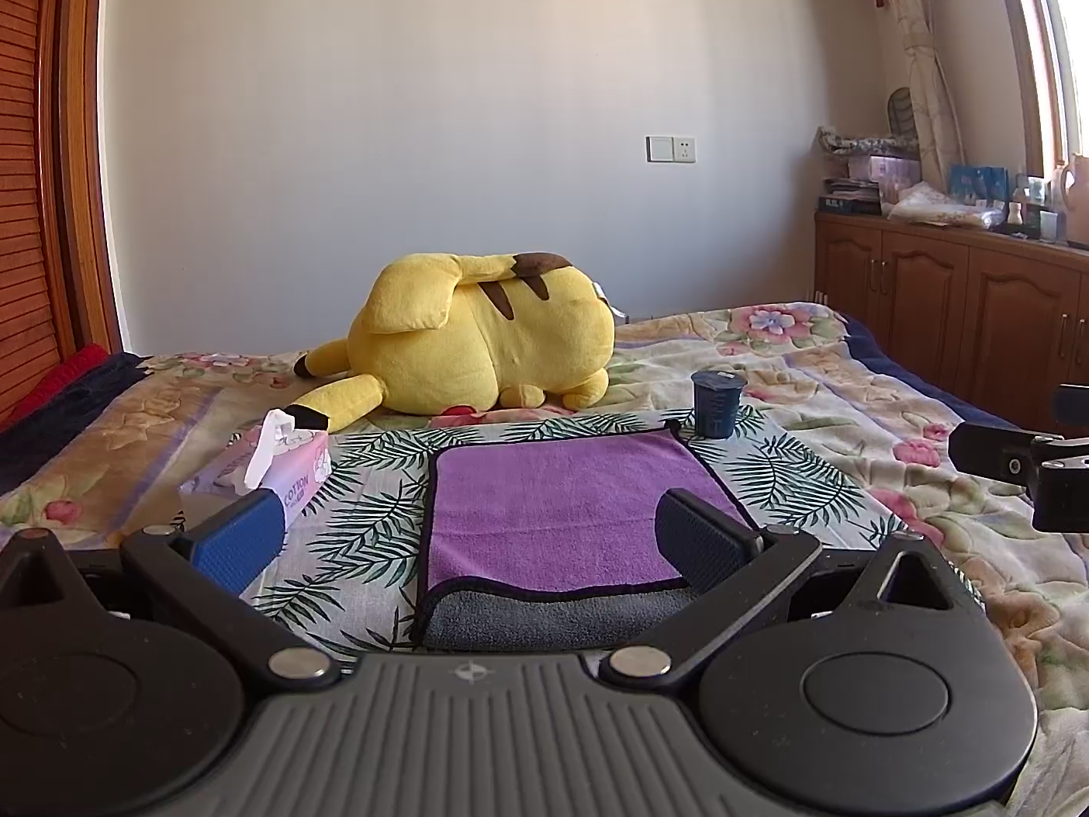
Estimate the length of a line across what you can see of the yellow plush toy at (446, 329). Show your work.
Physical span ~ 21.1 cm
Endpoints: (440, 253), (454, 406)
Apparent span = sqrt((454 - 440)**2 + (406 - 253)**2) = 154 px
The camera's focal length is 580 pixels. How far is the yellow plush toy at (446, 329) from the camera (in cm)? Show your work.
Depth = focal length * physical span / apparent span = 580 * 21.1 / 154 = 79.5 cm
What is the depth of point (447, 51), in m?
1.572
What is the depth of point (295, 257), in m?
1.724
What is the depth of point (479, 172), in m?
1.683
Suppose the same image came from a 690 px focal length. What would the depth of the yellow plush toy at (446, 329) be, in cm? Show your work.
Depth = focal length * physical span / apparent span = 690 * 21.1 / 154 = 94.5 cm
